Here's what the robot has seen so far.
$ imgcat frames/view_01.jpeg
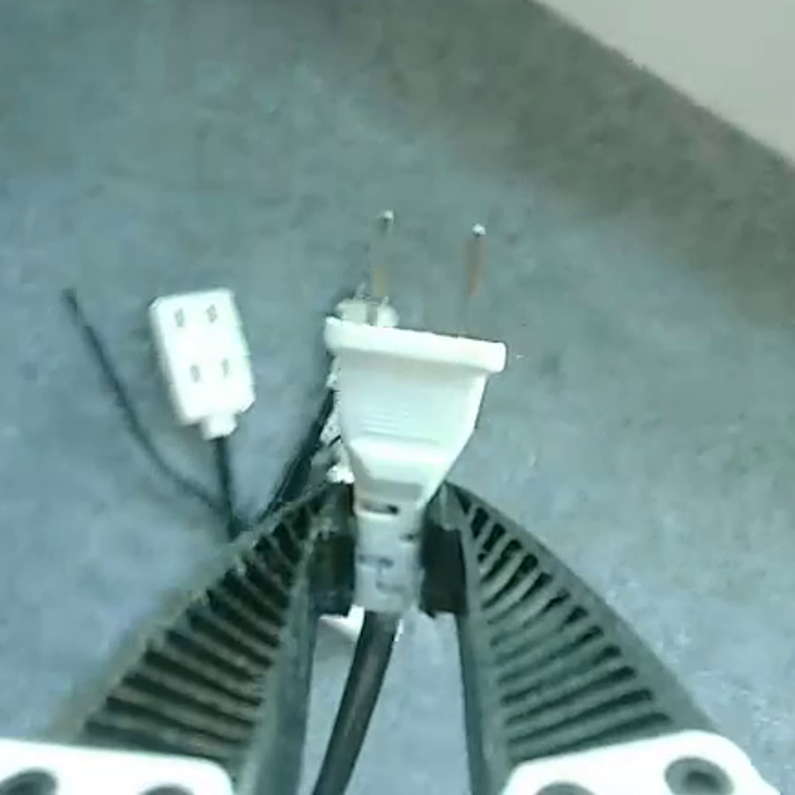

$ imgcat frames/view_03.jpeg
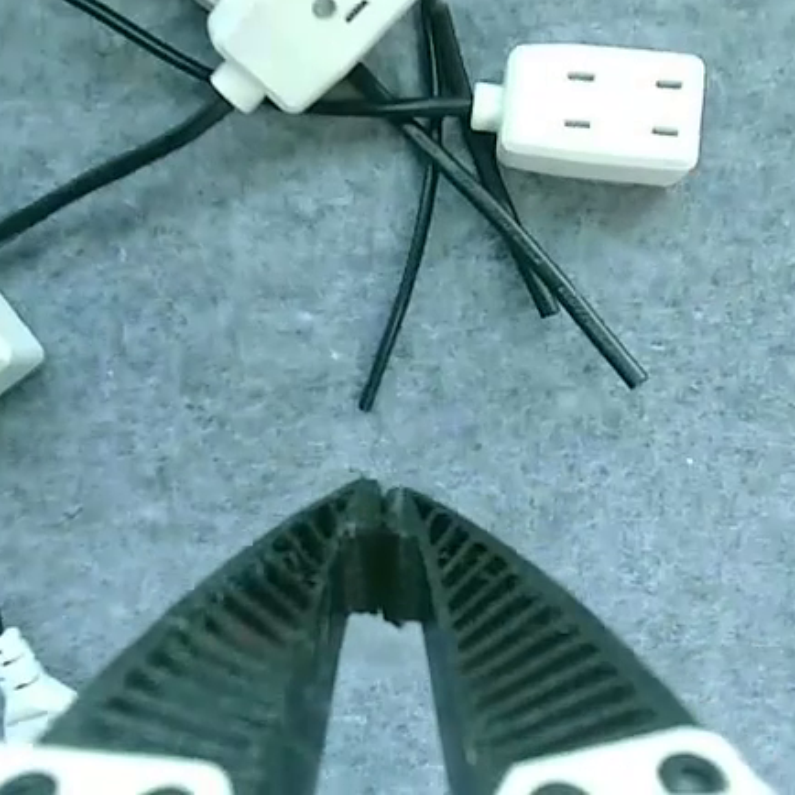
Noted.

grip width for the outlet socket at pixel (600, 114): 1.3 inches
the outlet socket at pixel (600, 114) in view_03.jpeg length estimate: 2.3 inches
